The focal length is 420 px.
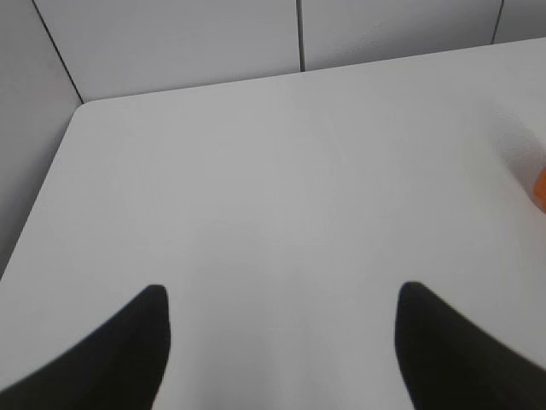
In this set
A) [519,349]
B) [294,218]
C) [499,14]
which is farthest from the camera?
[499,14]

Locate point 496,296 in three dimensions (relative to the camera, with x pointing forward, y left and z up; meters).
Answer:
(0.381, -0.202, -0.095)

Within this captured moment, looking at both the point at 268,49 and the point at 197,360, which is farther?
the point at 268,49

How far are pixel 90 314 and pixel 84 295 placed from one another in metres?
0.027

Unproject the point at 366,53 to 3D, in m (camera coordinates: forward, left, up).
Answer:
(0.732, -0.162, 0.239)

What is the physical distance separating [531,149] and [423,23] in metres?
0.305

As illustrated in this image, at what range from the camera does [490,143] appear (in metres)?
0.535

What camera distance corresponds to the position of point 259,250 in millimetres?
443

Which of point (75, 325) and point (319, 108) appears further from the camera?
point (319, 108)

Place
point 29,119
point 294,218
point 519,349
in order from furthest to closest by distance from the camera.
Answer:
point 29,119
point 294,218
point 519,349

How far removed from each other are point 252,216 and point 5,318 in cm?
26.3

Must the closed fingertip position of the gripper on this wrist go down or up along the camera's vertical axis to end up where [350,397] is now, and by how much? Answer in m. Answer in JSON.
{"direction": "down", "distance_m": 0.125}

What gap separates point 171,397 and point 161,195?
24.7cm

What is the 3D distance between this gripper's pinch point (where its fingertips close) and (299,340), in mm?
265

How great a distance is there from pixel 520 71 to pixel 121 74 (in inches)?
25.02

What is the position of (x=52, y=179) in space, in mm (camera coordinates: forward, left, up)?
(561, 292, 15)

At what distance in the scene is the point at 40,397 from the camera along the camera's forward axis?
0.069m

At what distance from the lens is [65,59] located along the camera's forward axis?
675mm

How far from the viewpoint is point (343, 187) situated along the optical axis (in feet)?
1.644

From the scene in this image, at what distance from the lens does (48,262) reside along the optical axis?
0.457 meters

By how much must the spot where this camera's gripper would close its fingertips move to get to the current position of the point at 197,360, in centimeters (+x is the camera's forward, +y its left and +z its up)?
(24.3, 6.8, -11.0)

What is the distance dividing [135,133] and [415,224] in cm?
41.6

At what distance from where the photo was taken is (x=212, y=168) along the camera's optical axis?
55.0cm

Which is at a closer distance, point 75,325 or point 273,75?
point 75,325

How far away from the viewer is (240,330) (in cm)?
37.9

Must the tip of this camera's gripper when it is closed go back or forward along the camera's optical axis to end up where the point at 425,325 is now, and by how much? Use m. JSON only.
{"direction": "back", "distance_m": 0.022}

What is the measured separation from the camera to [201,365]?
14.14 inches
